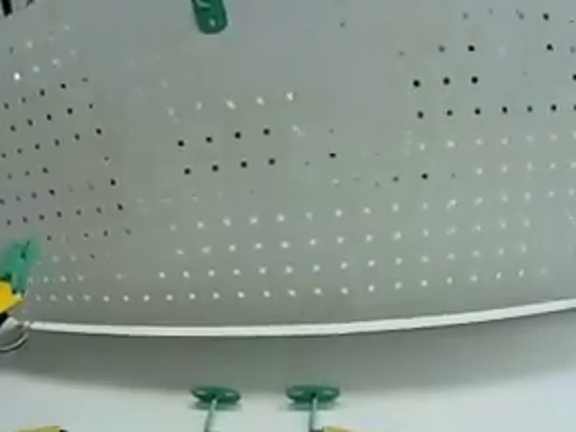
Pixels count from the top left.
[request] Camera distance of pixel (142, 173) (millimeters)?
[reply] roughly 380 millimetres
[request] Let me know the depth of pixel (117, 240). I need it in millimeters.
[reply] roughly 411 millimetres
[request] From where this photo was taken, how far away is pixel (91, 113) (millimeters)?
[reply] roughly 360 millimetres
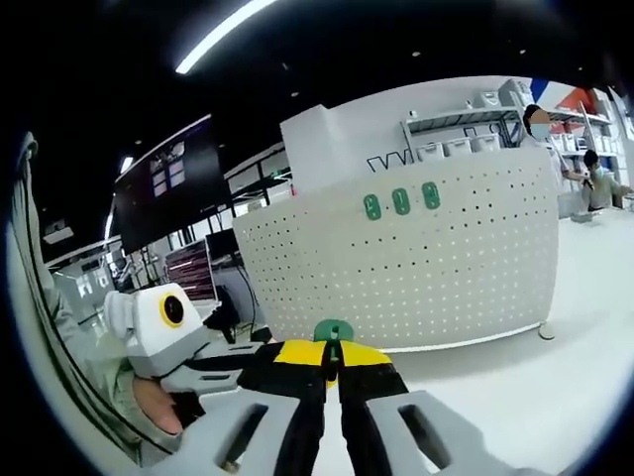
[request] Camera distance of pixel (446, 139) (millimeters)?
[reply] roughly 2118 millimetres
[request] Let me know the depth of pixel (312, 149). I need it in millimeters.
[reply] roughly 2678 millimetres
[request] From where this photo was taken, how far away is pixel (444, 107) (millimeters)?
[reply] roughly 2016 millimetres
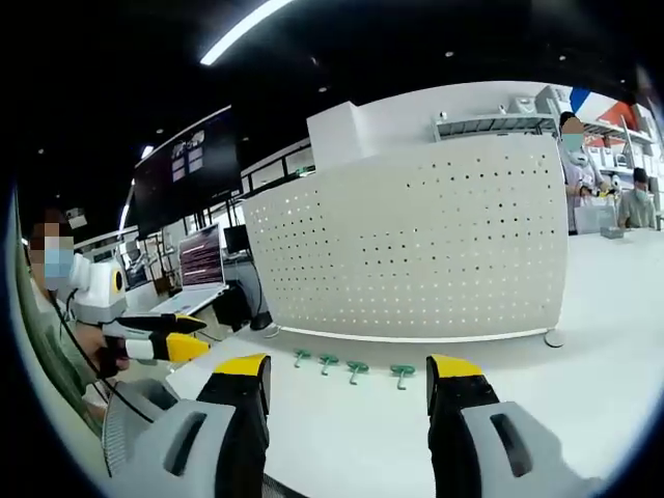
[request] Camera distance of pixel (352, 316) (millimeters)?
[reply] roughly 466 millimetres
[request] Let me know the depth of pixel (386, 377). I need it in millimeters.
[reply] roughly 335 millimetres
[request] From where this photo was taken, how far away is pixel (356, 370) (millimeters)?
[reply] roughly 358 millimetres
